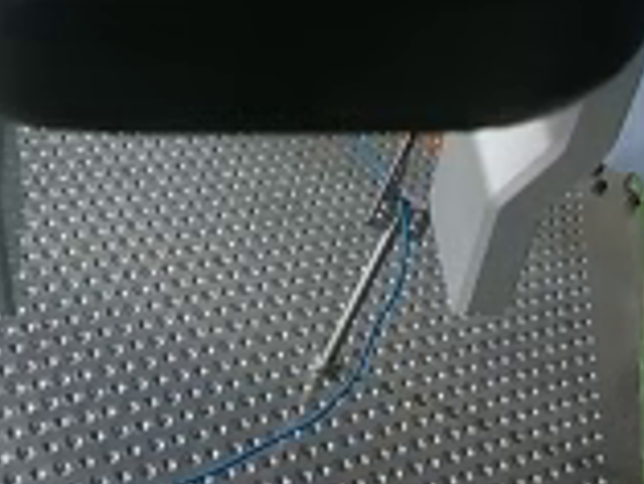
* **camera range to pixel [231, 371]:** 71.9 cm
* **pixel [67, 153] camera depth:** 83.3 cm
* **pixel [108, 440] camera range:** 63.8 cm
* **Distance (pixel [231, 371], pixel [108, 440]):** 10.4 cm
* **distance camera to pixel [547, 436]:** 77.8 cm
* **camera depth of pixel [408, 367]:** 78.3 cm
